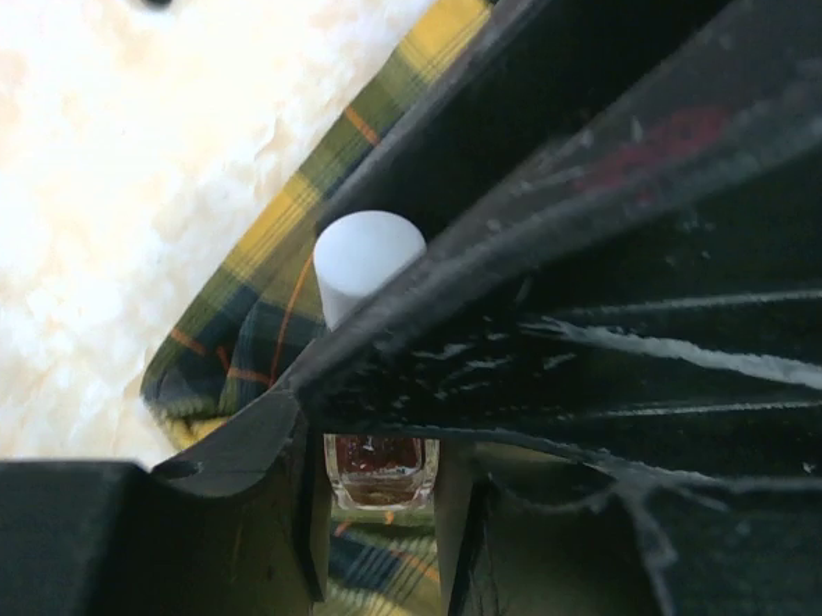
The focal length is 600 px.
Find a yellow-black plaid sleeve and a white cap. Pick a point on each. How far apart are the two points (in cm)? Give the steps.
Yellow-black plaid sleeve: at (251, 323), depth ≈ 28.5 cm
White cap: at (369, 244), depth ≈ 8.1 cm
Offset across the image ≈ 6.5 cm
Depth offset = 28.5 - 8.1 = 20.4 cm
Total distance = √(offset across the image² + depth offset²) = √(6.5² + 20.4²) = 21.4 cm
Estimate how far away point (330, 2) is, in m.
0.359
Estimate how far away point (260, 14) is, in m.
0.359
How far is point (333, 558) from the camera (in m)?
0.254
